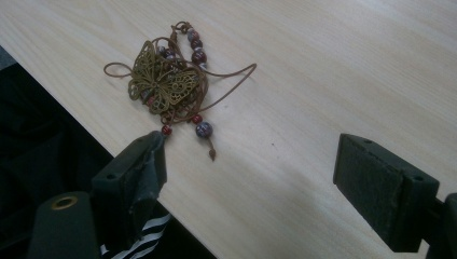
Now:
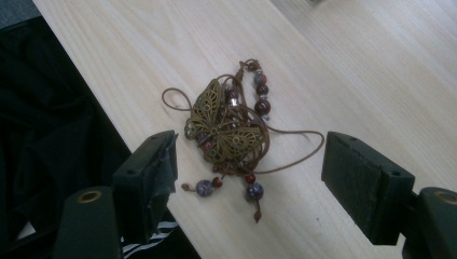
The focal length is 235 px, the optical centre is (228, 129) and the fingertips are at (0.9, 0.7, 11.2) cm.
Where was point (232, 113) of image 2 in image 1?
[168, 64]
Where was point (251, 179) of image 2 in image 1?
[197, 119]
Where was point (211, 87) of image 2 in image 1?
[145, 48]
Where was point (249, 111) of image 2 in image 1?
[187, 62]
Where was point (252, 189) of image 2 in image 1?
[199, 127]
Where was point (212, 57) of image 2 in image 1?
[148, 31]
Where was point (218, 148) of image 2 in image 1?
[160, 98]
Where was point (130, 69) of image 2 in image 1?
[74, 57]
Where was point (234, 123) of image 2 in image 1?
[171, 72]
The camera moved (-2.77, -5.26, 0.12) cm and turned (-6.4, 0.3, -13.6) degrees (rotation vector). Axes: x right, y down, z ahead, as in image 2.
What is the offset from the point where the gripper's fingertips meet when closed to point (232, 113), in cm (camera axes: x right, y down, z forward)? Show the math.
Same point in image 1: (168, 64)
Lens distortion: small
Without the rotation = (168, 64) rotated by (6.4, -0.3, 13.6) degrees = (185, 22)
Parallax in y = 22 - 113 = -91 px
Pixels from centre = 22 - 129 = -107 px
Depth = (focal length * move down - pixels from centre * move ahead) / parallax = (235 * (-5.26) - (-107) * 0.12) / (-91) = (-1236.1 - (-12.84)) / (-91) = -1223.26 / (-91) = 13.4 cm
Right of the camera = (x - centre x) * depth / focal length = (232 - 228) * 13.4 / 235 = 0.2 cm
Down from the camera = (y - centre y) * depth / focal length = (113 - 129) * 13.4 / 235 = -0.9 cm
From the fingertips = (right, down, depth) - fingertips = (0.2, -0.9, 13.4) - (0.9, 0.7, 11.2) = (-0.7, -1.6, 2.2) cm
Between the fingers? no
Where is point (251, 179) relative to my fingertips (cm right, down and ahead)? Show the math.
Same point in image 1: (197, 119)
Lens distortion: small
Without the rotation = (197, 119) rotated by (6.4, -0.3, 13.6) degrees = (202, 85)
Parallax in y = 85 - 179 = -94 px
Pixels from centre = 85 - 129 = -44 px
Depth = (focal length * move down - pixels from centre * move ahead) / parallax = (235 * (-5.26) - (-44) * 0.12) / (-94) = (-1236.1 - (-5.28)) / (-94) = -1230.82 / (-94) = 13.1 cm
Right of the camera = (x - centre x) * depth / focal length = (251 - 228) * 13.1 / 235 = 1.3 cm
Down from the camera = (y - centre y) * depth / focal length = (179 - 129) * 13.1 / 235 = 2.8 cm
From the fingertips = (right, down, depth) - fingertips = (1.3, 2.8, 13.1) - (0.9, 0.7, 11.2) = (0.4, 2.1, 1.9) cm
Between the fingers? no
